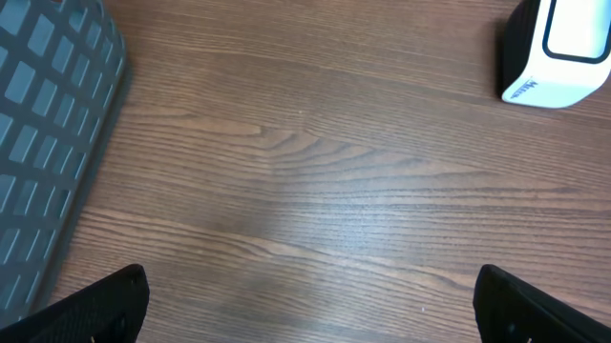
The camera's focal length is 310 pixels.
**gap between jaw tips and the scanner at (558, 48)? Use cm.**
38.5

